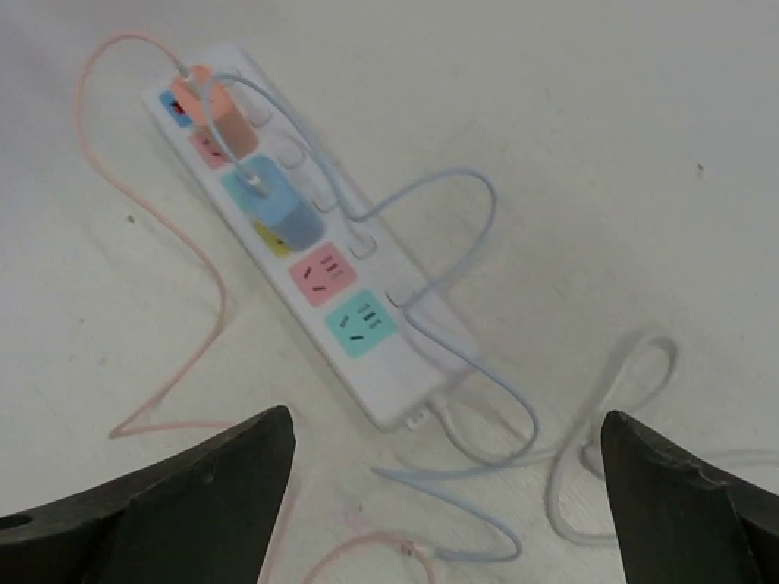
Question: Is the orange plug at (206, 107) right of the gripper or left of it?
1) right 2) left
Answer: 2) left

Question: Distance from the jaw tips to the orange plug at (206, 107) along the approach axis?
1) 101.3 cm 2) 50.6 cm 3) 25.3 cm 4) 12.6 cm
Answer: 3) 25.3 cm

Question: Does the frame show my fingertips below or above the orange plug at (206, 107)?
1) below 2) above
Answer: 1) below

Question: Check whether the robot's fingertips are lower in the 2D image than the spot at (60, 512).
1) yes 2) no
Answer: 2) no

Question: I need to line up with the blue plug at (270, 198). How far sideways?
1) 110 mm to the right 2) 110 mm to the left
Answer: 2) 110 mm to the left

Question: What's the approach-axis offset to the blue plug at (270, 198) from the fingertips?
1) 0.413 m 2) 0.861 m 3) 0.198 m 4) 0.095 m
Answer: 3) 0.198 m

